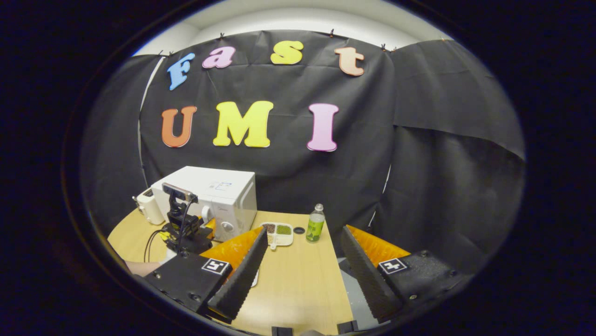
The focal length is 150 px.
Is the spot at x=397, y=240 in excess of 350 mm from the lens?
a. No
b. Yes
b
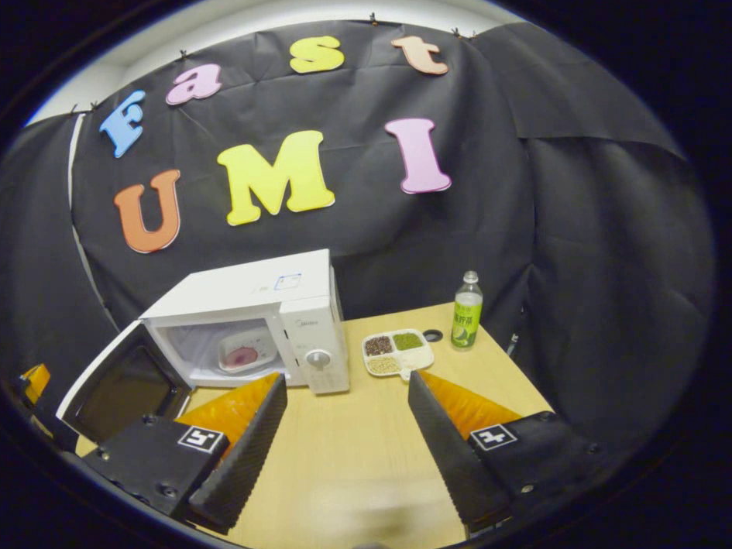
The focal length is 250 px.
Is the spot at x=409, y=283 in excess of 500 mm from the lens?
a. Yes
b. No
a
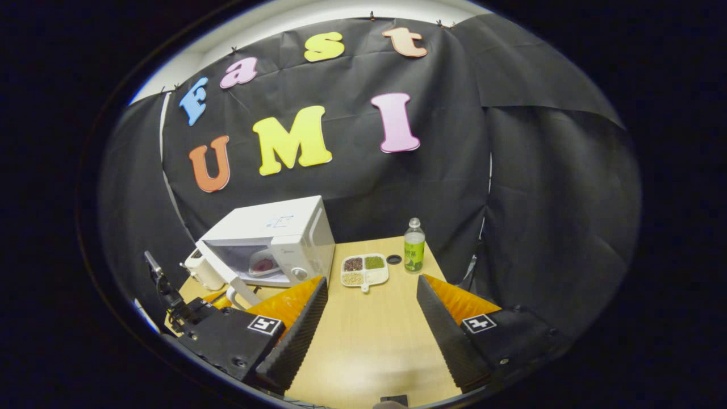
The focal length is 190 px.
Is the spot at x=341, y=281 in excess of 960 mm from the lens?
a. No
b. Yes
a
